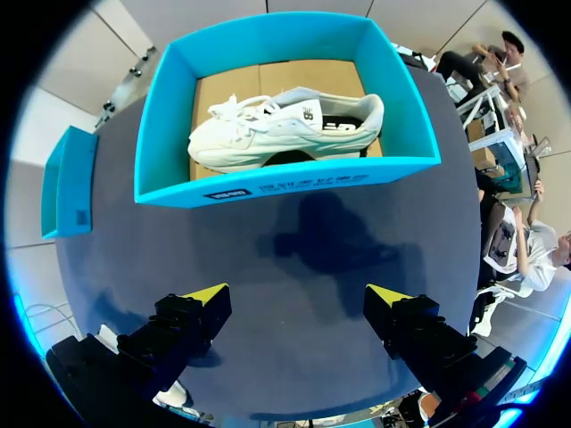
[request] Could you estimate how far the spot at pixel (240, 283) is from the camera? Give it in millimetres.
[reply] It's roughly 303 mm from the lens.
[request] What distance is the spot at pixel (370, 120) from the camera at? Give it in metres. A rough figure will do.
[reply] Roughly 0.20 m from the viewpoint.
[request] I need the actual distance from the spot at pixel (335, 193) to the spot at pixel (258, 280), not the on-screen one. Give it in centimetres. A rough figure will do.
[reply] Somewhere around 20 cm.
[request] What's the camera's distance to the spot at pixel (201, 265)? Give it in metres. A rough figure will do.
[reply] The spot at pixel (201, 265) sits about 0.30 m away.
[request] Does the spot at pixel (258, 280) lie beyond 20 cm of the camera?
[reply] yes
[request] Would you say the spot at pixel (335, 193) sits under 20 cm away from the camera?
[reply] no
